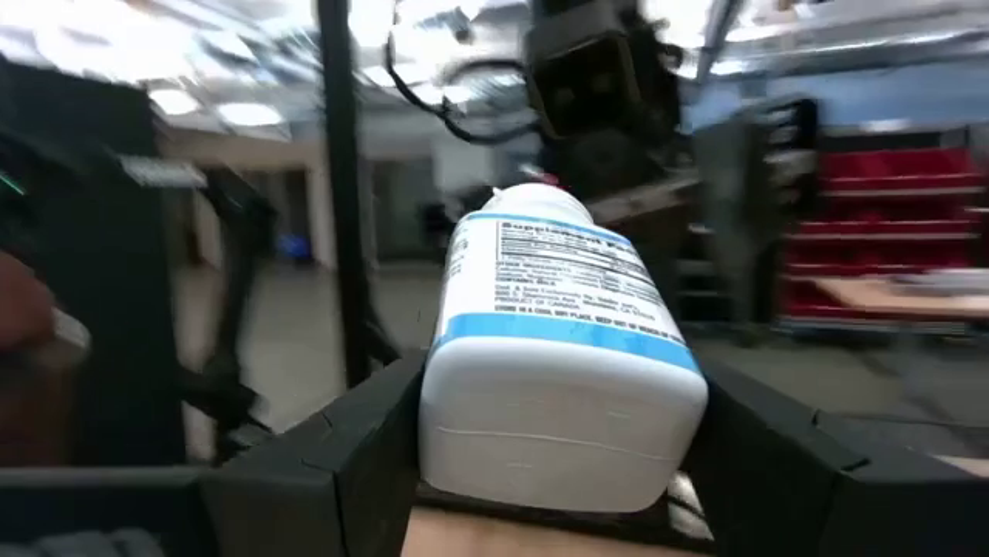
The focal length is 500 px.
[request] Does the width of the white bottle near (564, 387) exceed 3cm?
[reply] Yes.
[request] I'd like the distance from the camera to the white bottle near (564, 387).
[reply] 8.3cm.
